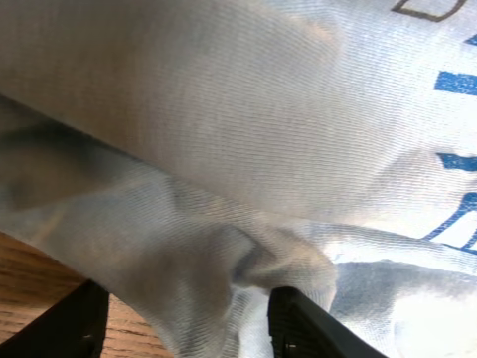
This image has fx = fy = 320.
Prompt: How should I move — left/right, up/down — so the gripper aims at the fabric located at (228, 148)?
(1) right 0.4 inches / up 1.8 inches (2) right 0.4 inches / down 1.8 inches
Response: 1

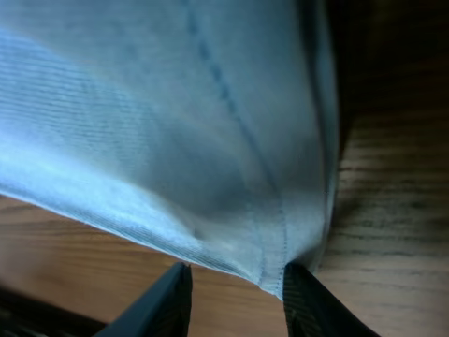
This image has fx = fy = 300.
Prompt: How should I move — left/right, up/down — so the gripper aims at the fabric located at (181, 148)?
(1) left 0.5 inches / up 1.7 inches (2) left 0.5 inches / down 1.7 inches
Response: 1

